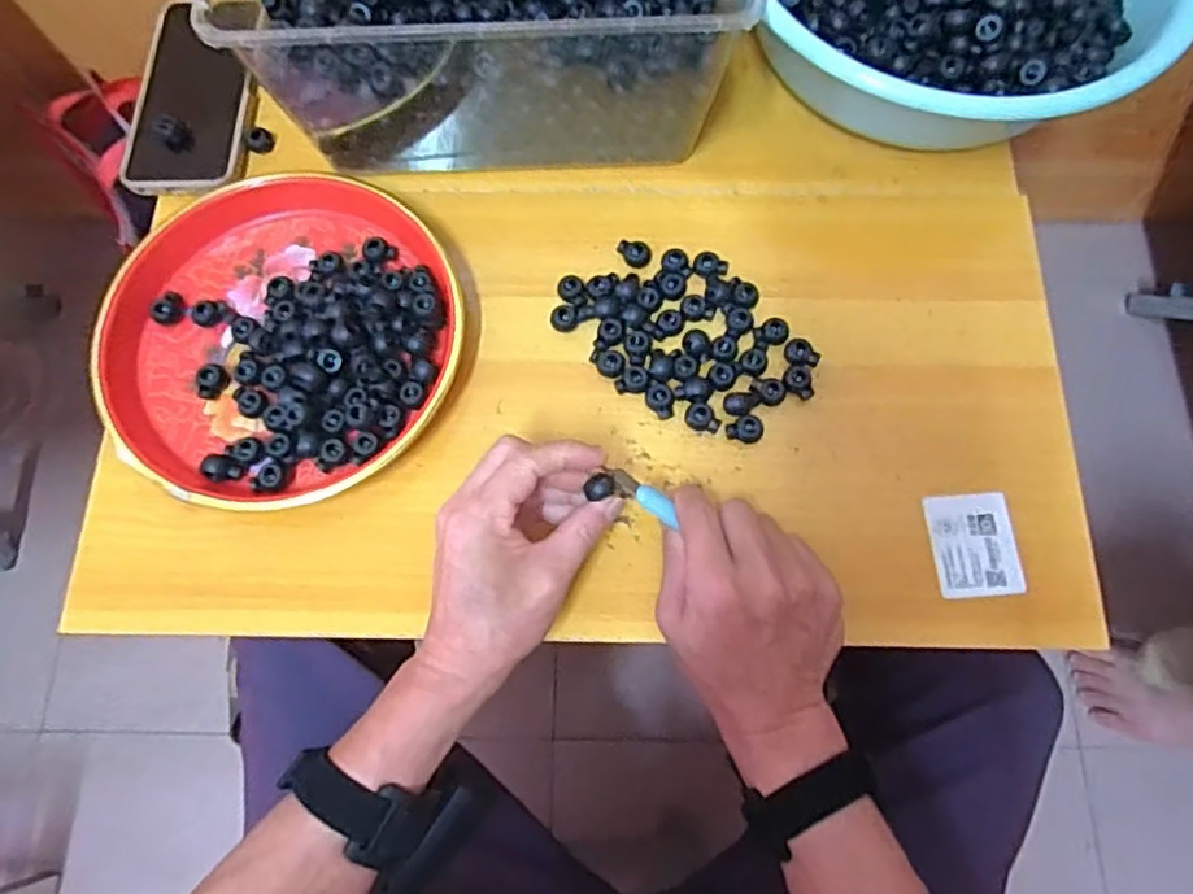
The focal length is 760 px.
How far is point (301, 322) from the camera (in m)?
0.471
